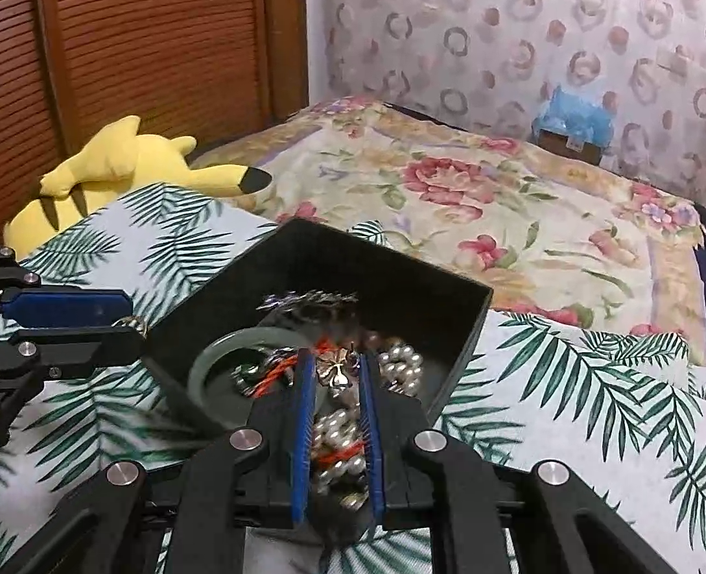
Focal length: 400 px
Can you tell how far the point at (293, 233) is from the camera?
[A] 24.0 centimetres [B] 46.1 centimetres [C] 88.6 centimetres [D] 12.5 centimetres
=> A
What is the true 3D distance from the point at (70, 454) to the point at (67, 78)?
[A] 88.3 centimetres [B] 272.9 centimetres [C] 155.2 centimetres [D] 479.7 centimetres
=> A
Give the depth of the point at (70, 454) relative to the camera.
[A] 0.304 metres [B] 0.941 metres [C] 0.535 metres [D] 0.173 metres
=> D
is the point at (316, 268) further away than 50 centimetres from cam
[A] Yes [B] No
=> B
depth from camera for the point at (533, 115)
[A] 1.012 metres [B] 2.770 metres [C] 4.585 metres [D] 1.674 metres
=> D
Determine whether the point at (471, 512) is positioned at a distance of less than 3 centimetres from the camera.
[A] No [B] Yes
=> A
